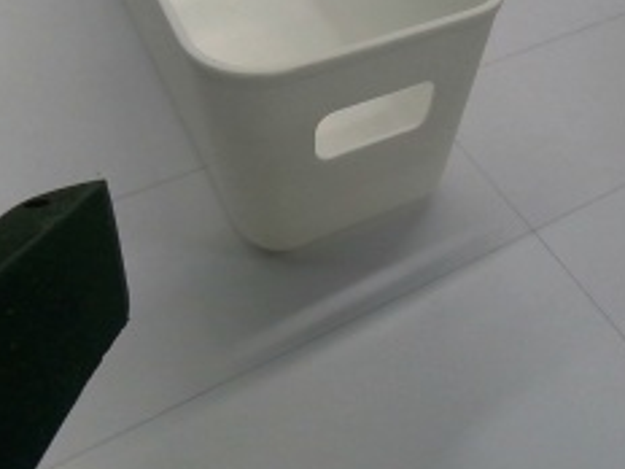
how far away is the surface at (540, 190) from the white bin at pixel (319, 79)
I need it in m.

0.132 metres

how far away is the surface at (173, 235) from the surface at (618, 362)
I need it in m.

0.172 metres

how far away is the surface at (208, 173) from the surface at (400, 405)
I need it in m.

0.126 metres

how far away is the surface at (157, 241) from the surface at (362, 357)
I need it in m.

0.092 metres

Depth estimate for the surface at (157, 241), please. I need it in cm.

23.2 centimetres

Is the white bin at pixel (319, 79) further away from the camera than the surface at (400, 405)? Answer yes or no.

no

